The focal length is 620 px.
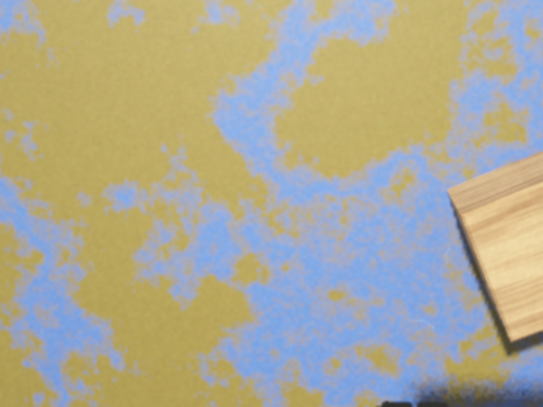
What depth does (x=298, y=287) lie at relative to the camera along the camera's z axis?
248mm

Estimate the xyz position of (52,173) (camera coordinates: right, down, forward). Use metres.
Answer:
(-0.084, -0.012, 0.256)

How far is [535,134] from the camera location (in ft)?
0.719

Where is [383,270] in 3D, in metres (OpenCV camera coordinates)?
(0.044, 0.026, 0.240)

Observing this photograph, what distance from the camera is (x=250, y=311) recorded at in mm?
253

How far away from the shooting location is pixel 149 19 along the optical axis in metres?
0.237

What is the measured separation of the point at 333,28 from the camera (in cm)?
22.5

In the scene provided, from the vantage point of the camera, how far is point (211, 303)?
0.839 feet

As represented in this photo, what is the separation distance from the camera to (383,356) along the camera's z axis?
0.247 metres

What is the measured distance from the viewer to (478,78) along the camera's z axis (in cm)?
21.9

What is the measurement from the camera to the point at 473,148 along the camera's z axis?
224 millimetres
